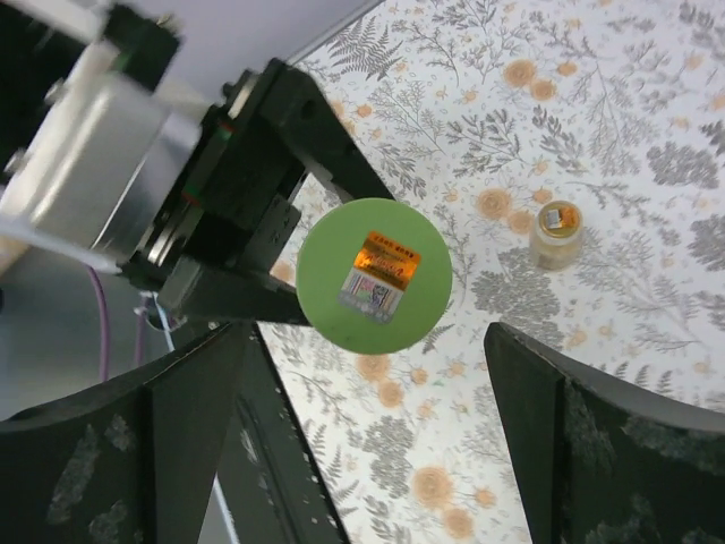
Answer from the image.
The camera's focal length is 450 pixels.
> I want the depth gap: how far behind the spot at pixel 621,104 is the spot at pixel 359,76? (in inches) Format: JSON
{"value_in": 5.2}
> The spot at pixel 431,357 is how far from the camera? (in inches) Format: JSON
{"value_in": 19.9}
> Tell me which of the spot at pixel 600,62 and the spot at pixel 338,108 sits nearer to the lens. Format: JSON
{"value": "spot at pixel 600,62"}
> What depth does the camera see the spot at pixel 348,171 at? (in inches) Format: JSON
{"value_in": 7.5}
